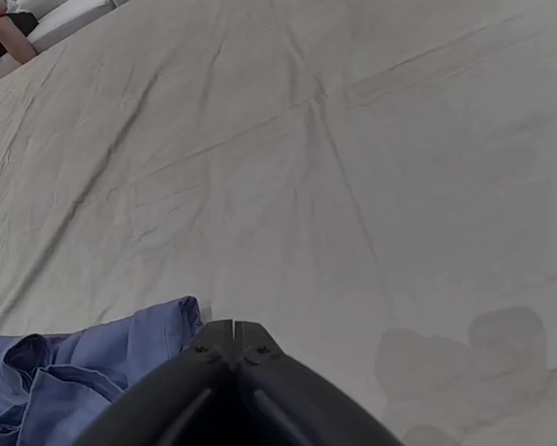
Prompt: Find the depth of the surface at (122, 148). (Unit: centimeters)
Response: 50.8 cm

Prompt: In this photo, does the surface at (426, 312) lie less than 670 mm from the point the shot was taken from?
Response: Yes

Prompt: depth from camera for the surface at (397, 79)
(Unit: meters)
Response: 0.402 m

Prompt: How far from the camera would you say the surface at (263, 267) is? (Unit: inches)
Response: 13.4 in

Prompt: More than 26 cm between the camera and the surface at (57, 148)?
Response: Yes

